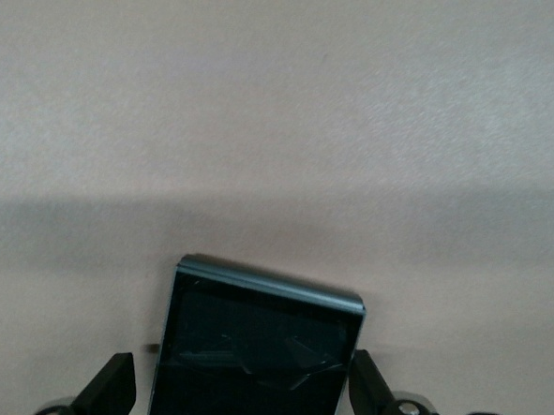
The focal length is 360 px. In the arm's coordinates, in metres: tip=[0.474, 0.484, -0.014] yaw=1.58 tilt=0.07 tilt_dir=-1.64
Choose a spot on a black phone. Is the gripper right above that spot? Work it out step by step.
Black phone: at (255, 376)
Spot straight below the gripper: (241, 358)
Error right in the picture ≈ 0.009 m
Error up in the picture ≈ 0.007 m, ignoring height (the point only appears below the landing spot because of the viewpoint)
Picture right, in the arm's axes = (cos(yaw), sin(yaw)) = (cos(1.58), sin(1.58)) = (-0.009, 1.000)
Picture up, in the arm's axes = (-sin(yaw), cos(yaw)) = (-1.000, -0.009)
Move = error right × picture right + error up × picture up = 0.009 × (-0.009, 1.000) + 0.007 × (-1.000, -0.009) = (-0.007, 0.009) m
New position = tip + move = (0.474, 0.484) + (-0.007, 0.009) = (0.467, 0.493) m
Distance to move = √((-0.007)² + 0.009²) = 0.011 m
Lined up (within 0.02 m)? 0.011 < 0.02, so yes
